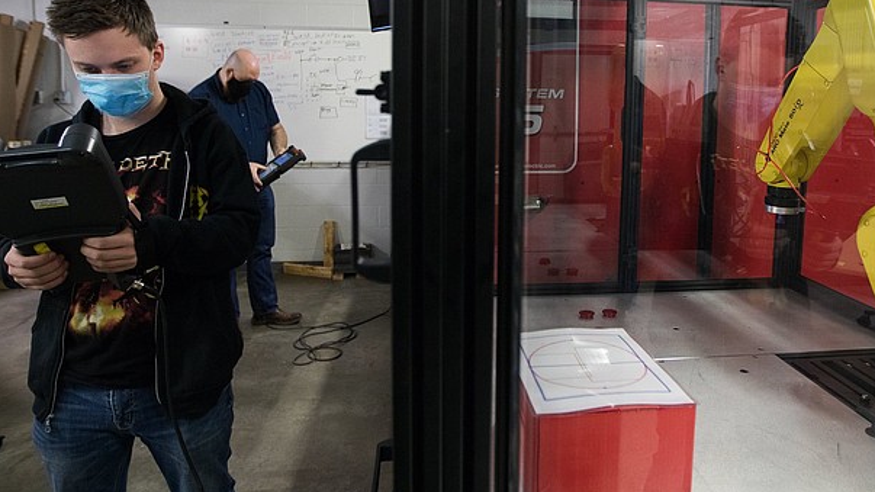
range delta the blue surgical face mask at pixel (118, 92) minus the handheld device in hand at pixel (47, 192) ... 20.8 cm
depth of the point at (424, 67) ... 90.7 cm
the point at (441, 305) camera range ... 93.0 cm
the point at (640, 420) observed depth ... 169.7 cm
the point at (170, 248) distance from lens ... 125.2 cm
real distance the blue surgical face mask at pixel (118, 92) to the handheld device in hand at pixel (47, 192) ... 27.9 cm
Euclidean distance the point at (170, 248) to the point at (424, 67) ... 67.1 cm
